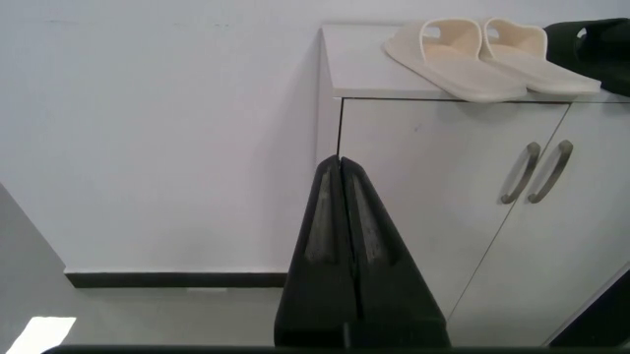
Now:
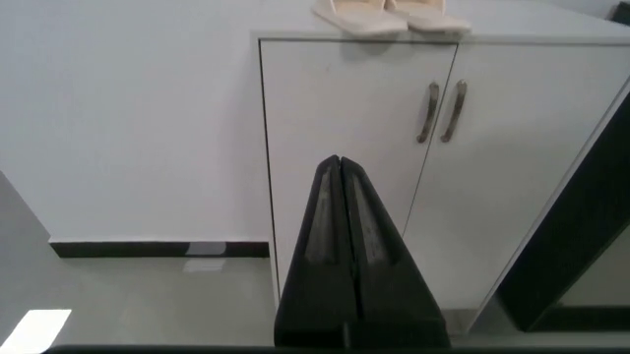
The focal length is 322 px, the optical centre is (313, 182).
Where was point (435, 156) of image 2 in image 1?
[518, 217]
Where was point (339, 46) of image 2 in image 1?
[433, 105]
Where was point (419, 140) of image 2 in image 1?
[505, 200]
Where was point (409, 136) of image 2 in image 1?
[494, 195]
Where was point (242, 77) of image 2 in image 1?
[285, 110]
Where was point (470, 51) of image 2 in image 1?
[583, 111]
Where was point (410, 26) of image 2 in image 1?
[528, 88]
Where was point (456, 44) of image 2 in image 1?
[568, 103]
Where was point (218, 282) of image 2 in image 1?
[245, 319]
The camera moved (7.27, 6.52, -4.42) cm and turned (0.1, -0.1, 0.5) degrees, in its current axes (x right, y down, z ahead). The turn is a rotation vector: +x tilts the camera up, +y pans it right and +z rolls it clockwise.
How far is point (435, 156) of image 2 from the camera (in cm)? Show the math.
Same point in image 1: (518, 217)
Lens distortion: small
Corrected for the turn = (518, 217) rotated by (-0.1, 0.1, -0.5) degrees = (519, 216)
Disparity in x = 519 − 435 = 84 px
Pixels from centre = 519 − 313 = 206 px
Depth = (focal length × move right − pixels from centre × move ahead) / disparity = (322 × 7.27 − 206 × (-4.42)) / 84 = (2340.94 − (-910.52)) / 84 = 3251.46 / 84 = 38.7 cm
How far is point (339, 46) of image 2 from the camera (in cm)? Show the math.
Same point in image 1: (433, 105)
Lens distortion: small
Corrected for the turn = (433, 105) rotated by (-0.1, 0.1, -0.5) degrees = (433, 104)
Disparity in x = 433 − 339 = 94 px
Pixels from centre = 433 − 313 = 120 px
Depth = (focal length × move right − pixels from centre × move ahead) / disparity = (322 × 7.27 − 120 × (-4.42)) / 94 = (2340.94 − (-530.4)) / 94 = 2871.34 / 94 = 30.5 cm
